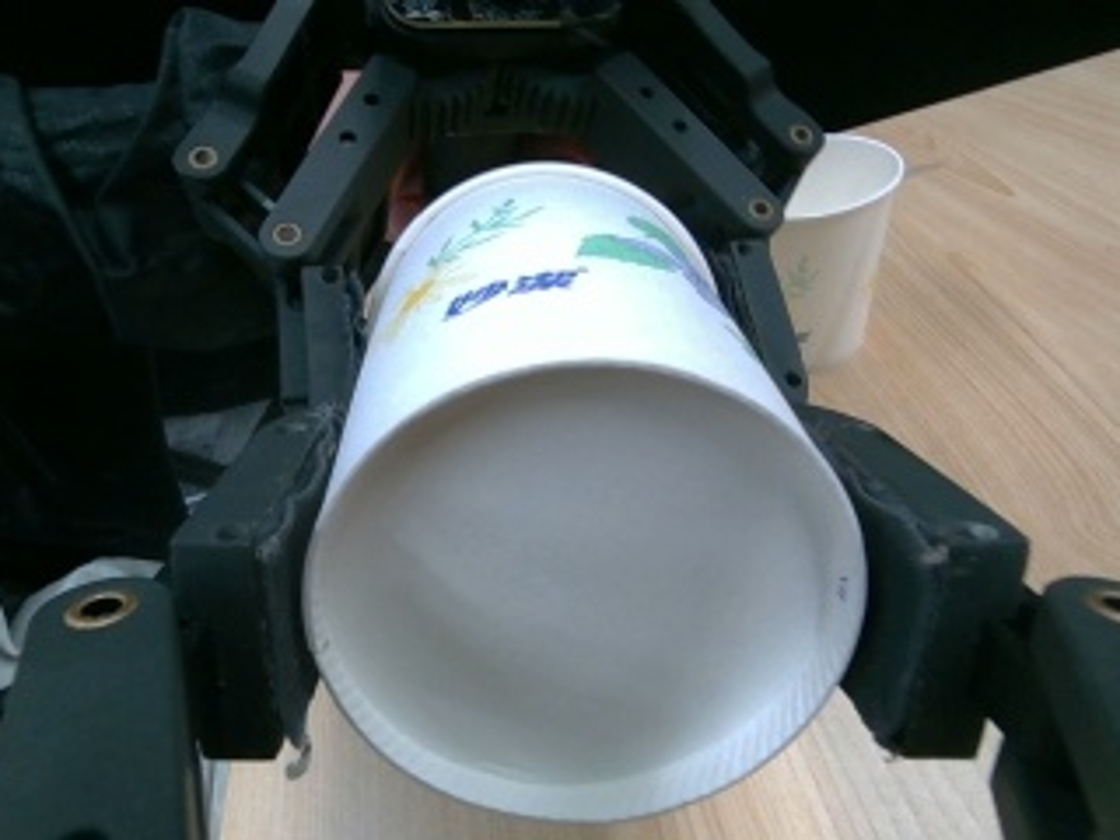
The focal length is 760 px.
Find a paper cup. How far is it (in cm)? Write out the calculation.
Position in the image: (586, 572)
Edge pixels: (315, 653), (768, 380)
Span in pixels = √((768 - 315)² + (653 - 380)²) = 529 px
Physical span ≈ 5.0 cm
Distance = focal length × physical span / span in pixels = 760 × 5.0 / 529 = 7.2 cm
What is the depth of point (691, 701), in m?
0.076
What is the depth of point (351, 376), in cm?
12.3
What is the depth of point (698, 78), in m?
0.163
